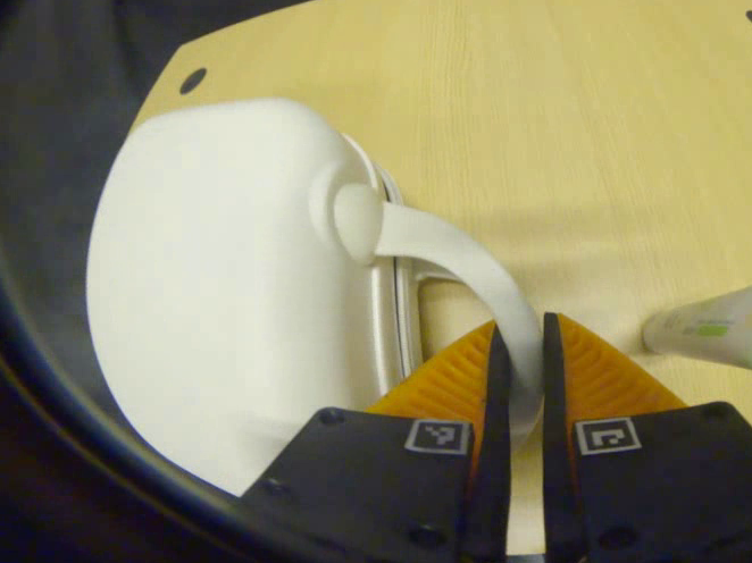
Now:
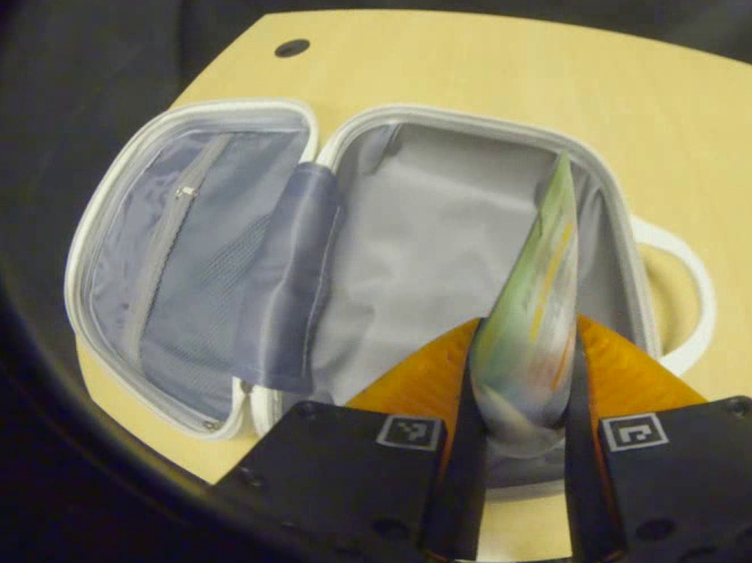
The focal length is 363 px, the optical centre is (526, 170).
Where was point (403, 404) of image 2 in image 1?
on the gripper
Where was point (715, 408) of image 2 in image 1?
on the gripper
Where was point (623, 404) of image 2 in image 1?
on the gripper
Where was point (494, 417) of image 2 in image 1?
on the gripper
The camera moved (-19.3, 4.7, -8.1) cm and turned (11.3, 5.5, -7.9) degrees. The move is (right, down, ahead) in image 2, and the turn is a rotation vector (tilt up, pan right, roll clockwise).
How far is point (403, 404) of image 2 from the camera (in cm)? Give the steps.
Match in image 1: it moves with the camera, so can't triangulate
Estimated depth ≈ 7.1 cm
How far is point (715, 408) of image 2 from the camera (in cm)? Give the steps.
Match in image 1: it moves with the camera, so can't triangulate
Estimated depth ≈ 5.8 cm
